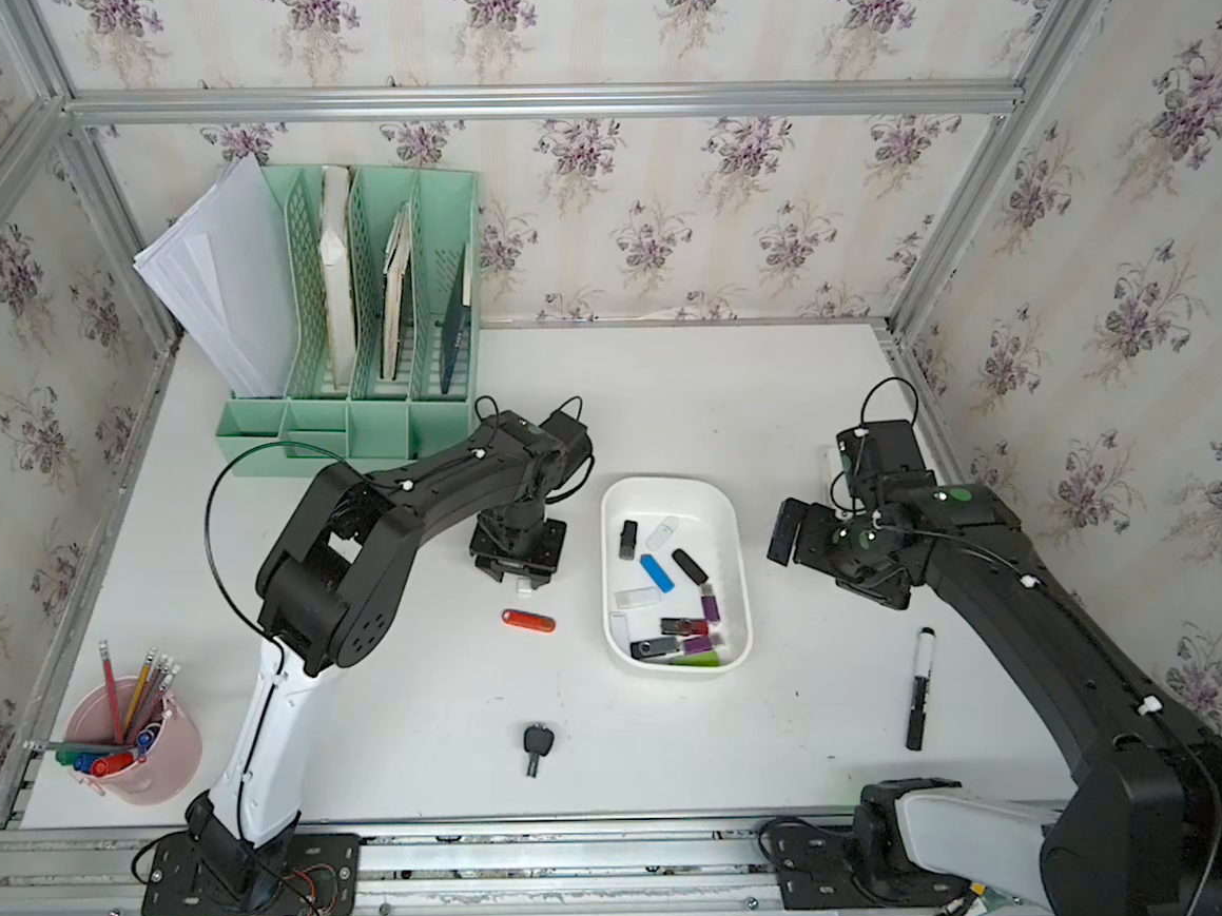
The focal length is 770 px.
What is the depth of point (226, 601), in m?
0.51
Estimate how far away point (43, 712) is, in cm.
89.8
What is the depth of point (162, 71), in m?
0.95
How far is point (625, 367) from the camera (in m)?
1.24
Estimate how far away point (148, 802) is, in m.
0.79
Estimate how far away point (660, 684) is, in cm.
87.2
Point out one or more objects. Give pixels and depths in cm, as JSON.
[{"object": "white paper stack", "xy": [222, 267], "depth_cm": 96.5}, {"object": "white book in organizer", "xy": [334, 248], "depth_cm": 94.0}, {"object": "pink pen cup", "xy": [93, 727], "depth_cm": 76.7}, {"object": "black car key", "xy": [537, 740], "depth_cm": 80.3}, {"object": "beige notebook in organizer", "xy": [395, 309], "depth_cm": 104.3}]
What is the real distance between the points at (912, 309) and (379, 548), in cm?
104.1
